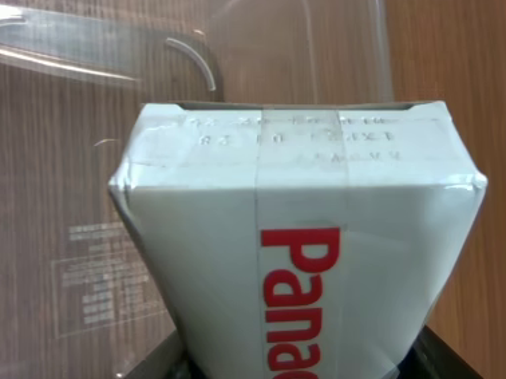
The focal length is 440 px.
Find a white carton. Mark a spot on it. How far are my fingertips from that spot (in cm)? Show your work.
Where the fingertips would meet: at (312, 330), depth ≈ 9.5 cm
White carton: at (297, 210), depth ≈ 5.9 cm
Ahead = object depth − fingertip depth = 5.9 − 9.5 = -3.6 cm
Right of the fingertips ≈ -0.2 cm
Down from the fingertips ≈ -2.9 cm
Total distance = √(ahead² + right² + down²) = √((-3.6)² + (-0.2)² + (-2.9)²) = 4.6 cm
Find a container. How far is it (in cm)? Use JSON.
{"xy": [59, 27], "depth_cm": 17.5}
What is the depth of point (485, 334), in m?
0.36
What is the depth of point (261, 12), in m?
0.24
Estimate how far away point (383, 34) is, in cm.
30.6
